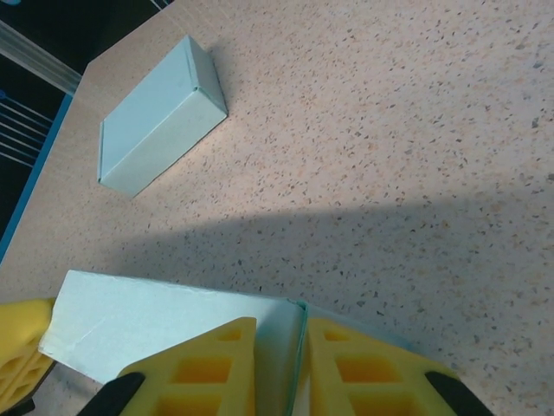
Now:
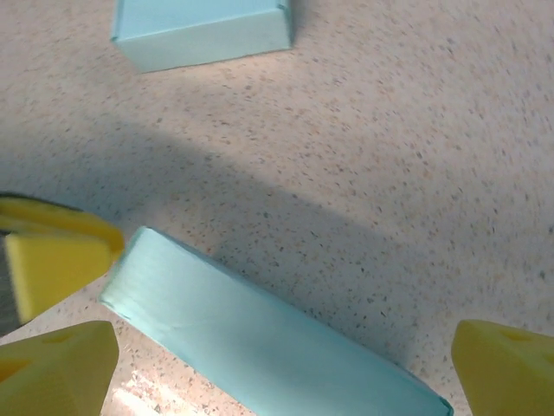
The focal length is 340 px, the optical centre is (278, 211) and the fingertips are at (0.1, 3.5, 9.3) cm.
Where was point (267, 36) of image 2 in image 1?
[202, 117]
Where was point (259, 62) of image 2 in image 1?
[208, 141]
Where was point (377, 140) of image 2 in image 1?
[316, 144]
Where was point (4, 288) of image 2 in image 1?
out of view
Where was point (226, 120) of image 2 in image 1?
[194, 199]
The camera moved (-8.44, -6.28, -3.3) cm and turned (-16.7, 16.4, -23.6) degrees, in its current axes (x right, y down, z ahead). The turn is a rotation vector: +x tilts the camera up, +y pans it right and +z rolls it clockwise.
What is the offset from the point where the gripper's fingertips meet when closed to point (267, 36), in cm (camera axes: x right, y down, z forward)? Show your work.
Same point in image 1: (202, 117)
Lens distortion: small
Corrected for the turn = (202, 117) rotated by (16.7, -16.4, 23.6) degrees = (153, -72)
Parallax in x = 153 - 267 = -114 px
Pixels from centre = 153 - 278 = -125 px
Depth = (focal length * move right - pixels from centre * move ahead) / parallax = (340 * (-8.44) - (-125) * (-3.3)) / (-114) = (-2869.6 - 412.5) / (-114) = -3282.1 / (-114) = 28.8 cm
Right of the camera = (x - centre x) * depth / focal length = (267 - 278) * 28.8 / 340 = -0.9 cm
Down from the camera = (y - centre y) * depth / focal length = (36 - 211) * 28.8 / 340 = -14.8 cm
Offset = (right, down, depth) - fingertips = (-0.9, -14.8, 28.8) - (0.1, 3.5, 9.3) = (-1.0, -18.3, 19.5) cm
Between the fingers? no
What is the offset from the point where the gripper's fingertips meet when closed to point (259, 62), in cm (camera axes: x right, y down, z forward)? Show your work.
Same point in image 1: (208, 141)
Lens distortion: small
Corrected for the turn = (208, 141) rotated by (16.7, -16.4, 23.6) degrees = (150, -36)
Parallax in x = 150 - 259 = -109 px
Pixels from centre = 150 - 278 = -128 px
Depth = (focal length * move right - pixels from centre * move ahead) / parallax = (340 * (-8.44) - (-128) * (-3.3)) / (-109) = (-2869.6 - 422.4) / (-109) = -3292 / (-109) = 30.2 cm
Right of the camera = (x - centre x) * depth / focal length = (259 - 278) * 30.2 / 340 = -1.7 cm
Down from the camera = (y - centre y) * depth / focal length = (62 - 211) * 30.2 / 340 = -13.2 cm
Offset = (right, down, depth) - fingertips = (-1.7, -13.2, 30.2) - (0.1, 3.5, 9.3) = (-1.8, -16.7, 20.9) cm
Between the fingers? no
